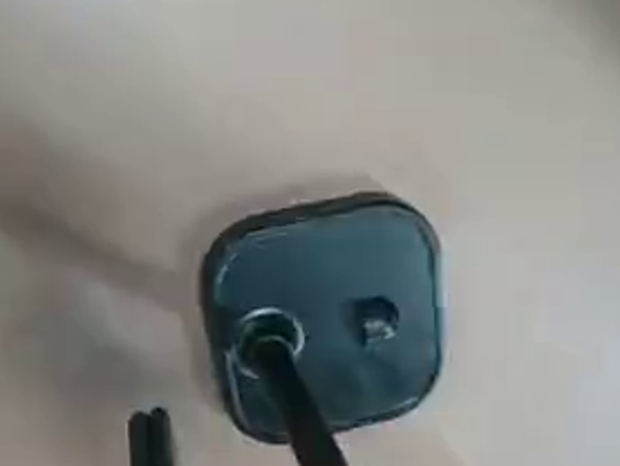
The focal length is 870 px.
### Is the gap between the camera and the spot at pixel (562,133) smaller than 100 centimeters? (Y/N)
Y

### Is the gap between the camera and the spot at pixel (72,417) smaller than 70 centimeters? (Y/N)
Y

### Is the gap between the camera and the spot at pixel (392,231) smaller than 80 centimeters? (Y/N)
Y

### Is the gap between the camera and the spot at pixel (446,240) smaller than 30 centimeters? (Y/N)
N

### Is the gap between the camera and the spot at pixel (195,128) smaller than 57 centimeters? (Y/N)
Y

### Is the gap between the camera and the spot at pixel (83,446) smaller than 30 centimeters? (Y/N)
N

